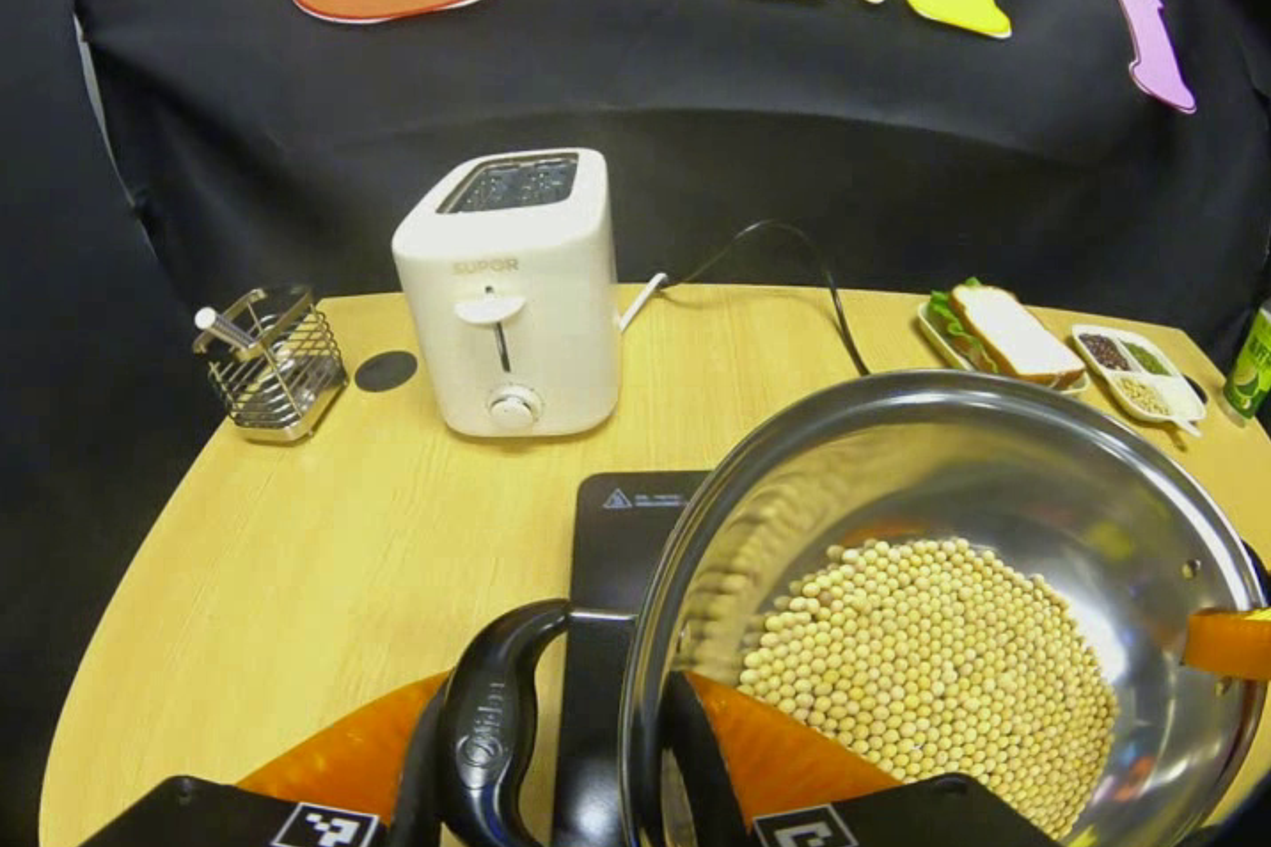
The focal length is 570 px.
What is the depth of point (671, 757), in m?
0.103
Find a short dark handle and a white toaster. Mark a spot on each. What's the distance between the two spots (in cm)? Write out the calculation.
Short dark handle: at (490, 684), depth ≈ 11.2 cm
White toaster: at (506, 237), depth ≈ 26.2 cm
Offset across the image ≈ 17.4 cm
Depth offset = 26.2 - 11.2 = 15.0 cm
Straight-line distance = sqrt(offset across the image^2 + depth offset^2) = sqrt(17.4^2 + 15.0^2) = 23.0 cm
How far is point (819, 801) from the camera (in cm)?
7.1
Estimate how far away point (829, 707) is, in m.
0.156
